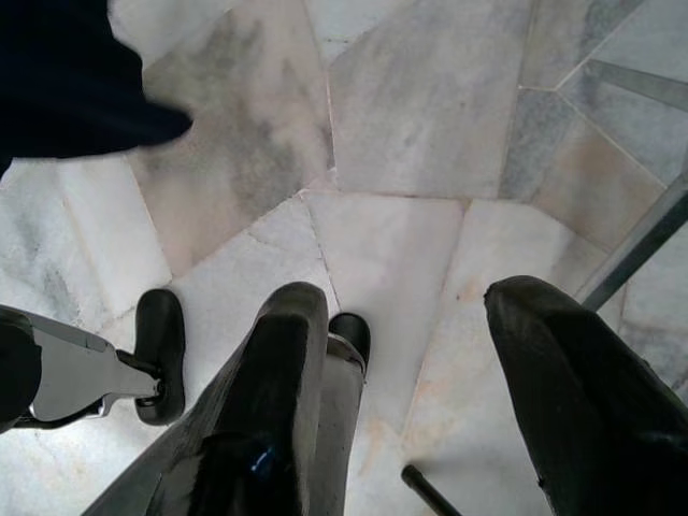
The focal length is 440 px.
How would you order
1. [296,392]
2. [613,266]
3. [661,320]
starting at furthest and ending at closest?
[661,320]
[613,266]
[296,392]

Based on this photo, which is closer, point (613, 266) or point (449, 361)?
point (613, 266)

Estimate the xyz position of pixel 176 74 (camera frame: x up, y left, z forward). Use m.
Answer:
(0.259, 0.249, 0.623)

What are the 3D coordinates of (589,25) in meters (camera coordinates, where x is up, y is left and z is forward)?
(0.317, -0.338, 0.597)

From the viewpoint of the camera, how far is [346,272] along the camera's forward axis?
1.988 feet

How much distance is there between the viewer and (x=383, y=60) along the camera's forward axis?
0.61 m

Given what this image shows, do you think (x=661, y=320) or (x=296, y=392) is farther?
(x=661, y=320)

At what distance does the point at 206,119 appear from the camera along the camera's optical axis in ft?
2.03

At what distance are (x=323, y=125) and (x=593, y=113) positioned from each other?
1.232ft

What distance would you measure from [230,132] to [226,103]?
0.04 metres

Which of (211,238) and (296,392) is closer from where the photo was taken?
(296,392)

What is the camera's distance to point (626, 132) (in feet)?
1.93

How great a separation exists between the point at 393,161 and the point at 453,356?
0.28 meters

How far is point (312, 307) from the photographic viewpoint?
83 mm

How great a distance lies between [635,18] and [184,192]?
26.76 inches

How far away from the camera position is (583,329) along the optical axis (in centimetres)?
7.1

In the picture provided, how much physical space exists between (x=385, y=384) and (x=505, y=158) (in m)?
0.36

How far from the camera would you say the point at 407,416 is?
23.74 inches

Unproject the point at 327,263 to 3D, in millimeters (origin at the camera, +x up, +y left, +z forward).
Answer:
(-16, 28, 608)

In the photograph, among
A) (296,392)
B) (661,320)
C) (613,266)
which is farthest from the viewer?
(661,320)

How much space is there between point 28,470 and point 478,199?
2.531 feet

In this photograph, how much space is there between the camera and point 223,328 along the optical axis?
0.62 meters

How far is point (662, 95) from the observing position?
58.8 cm
